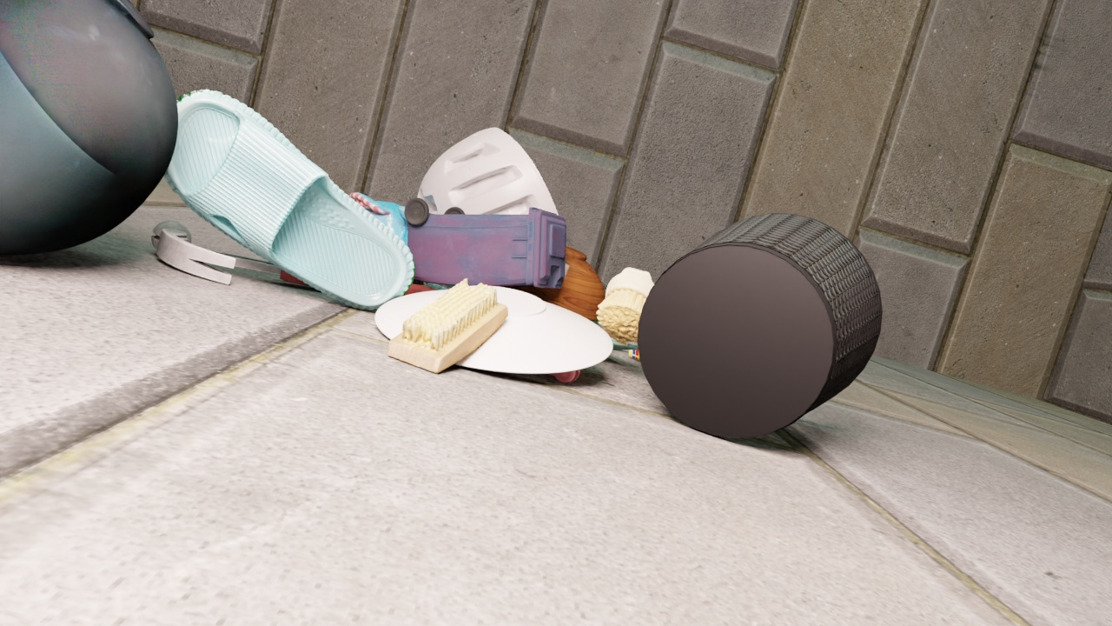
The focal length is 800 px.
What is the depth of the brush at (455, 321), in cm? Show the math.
Edges: (391, 357), (493, 287)
Physical size parallel to the image plane ≈ 10.4 cm
Apparent size = sqrt((493 - 391)^2 + (357 - 287)^2) = 124 px
Depth = focal length * physical size / apparent size = 800 * 10.4 / 124 = 67.1 cm
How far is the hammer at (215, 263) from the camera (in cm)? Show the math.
Edges: (155, 225), (420, 292)
Physical size parallel to the image plane ≈ 29.9 cm
Apparent size = sqrt((420 - 155)^2 + (292 - 225)^2) = 273 px
Depth = focal length * physical size / apparent size = 800 * 29.9 / 273 = 87.6 cm
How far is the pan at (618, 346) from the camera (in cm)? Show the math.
Edges: (426, 283), (636, 352)
Physical size parallel to the image plane ≈ 32.5 cm
Apparent size = sqrt((636 - 426)^2 + (352 - 283)^2) = 221 px
Depth = focal length * physical size / apparent size = 800 * 32.5 / 221 = 117.6 cm
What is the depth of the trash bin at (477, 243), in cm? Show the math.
Edges: (407, 245), (566, 245)
Physical size parallel to the image plane ≈ 17.2 cm
Apparent size = 566 - 407 = 159 px
Depth = focal length * physical size / apparent size = 800 * 17.2 / 159 = 86.5 cm
